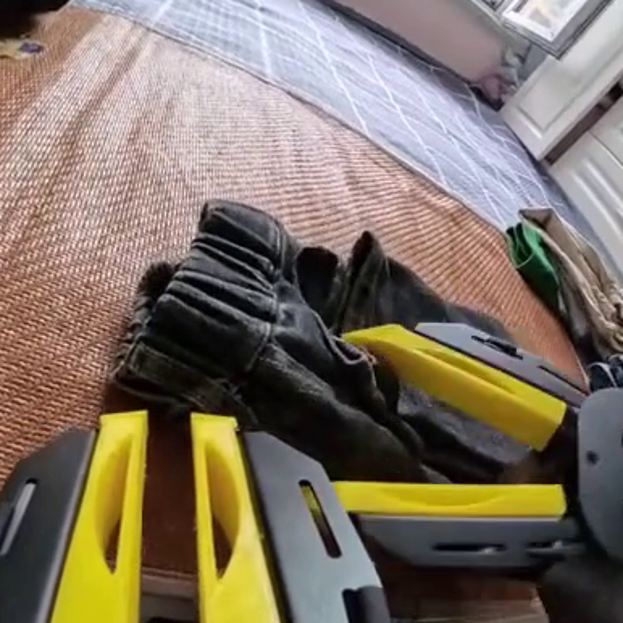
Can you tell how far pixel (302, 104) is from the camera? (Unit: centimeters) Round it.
154 cm.
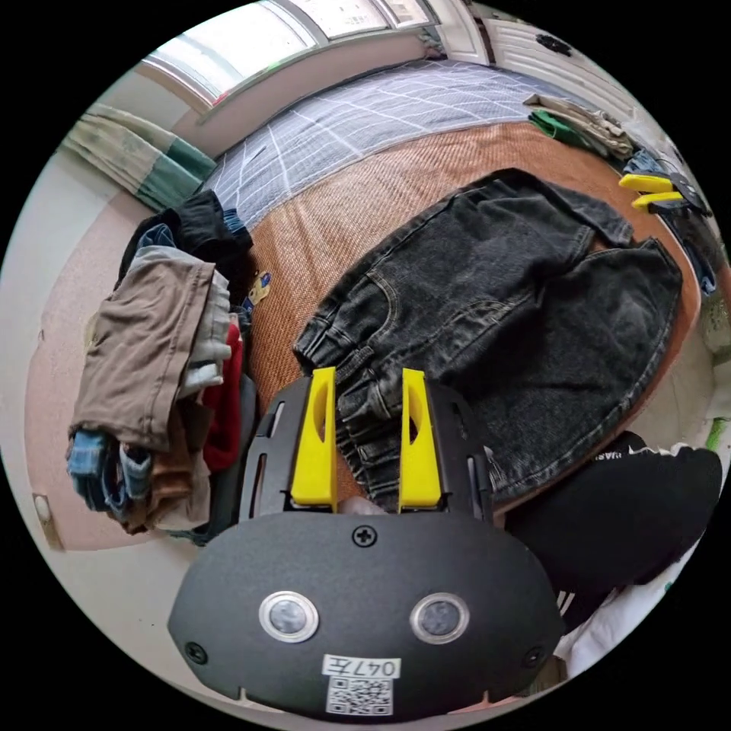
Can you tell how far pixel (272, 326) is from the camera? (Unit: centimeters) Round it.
71 cm.
